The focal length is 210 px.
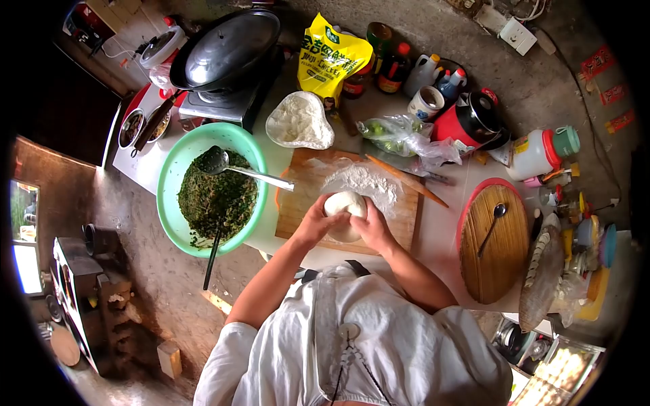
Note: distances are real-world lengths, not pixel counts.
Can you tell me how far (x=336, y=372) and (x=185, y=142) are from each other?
2.149 ft

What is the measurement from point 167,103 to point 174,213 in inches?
13.01

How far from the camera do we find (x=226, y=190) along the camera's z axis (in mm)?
564

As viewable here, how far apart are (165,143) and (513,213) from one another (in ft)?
4.316

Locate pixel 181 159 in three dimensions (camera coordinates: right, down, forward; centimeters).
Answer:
(-46.6, -12.2, 52.3)

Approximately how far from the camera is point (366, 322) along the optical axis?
23.0 centimetres

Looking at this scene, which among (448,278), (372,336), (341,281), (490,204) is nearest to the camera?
(372,336)

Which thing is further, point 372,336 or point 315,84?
point 315,84

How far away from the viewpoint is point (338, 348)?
0.199m

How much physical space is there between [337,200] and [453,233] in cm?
44.7

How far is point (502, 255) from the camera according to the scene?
453 millimetres

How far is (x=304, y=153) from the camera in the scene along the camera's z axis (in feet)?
1.961

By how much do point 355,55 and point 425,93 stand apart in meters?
0.319

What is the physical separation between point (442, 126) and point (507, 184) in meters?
0.308

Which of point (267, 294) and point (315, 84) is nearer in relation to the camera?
point (267, 294)

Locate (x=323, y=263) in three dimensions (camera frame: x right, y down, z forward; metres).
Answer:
(-0.014, 0.184, 0.562)

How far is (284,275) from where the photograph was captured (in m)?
0.349

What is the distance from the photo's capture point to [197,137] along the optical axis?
1.678 feet

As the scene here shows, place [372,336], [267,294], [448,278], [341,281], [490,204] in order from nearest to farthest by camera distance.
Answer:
[372,336] < [267,294] < [341,281] < [490,204] < [448,278]

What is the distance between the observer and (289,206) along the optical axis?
58.4 cm

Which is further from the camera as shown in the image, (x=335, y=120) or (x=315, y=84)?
(x=335, y=120)

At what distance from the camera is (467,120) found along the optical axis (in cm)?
44.2

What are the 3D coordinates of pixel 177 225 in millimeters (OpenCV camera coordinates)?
(-453, 83, 496)
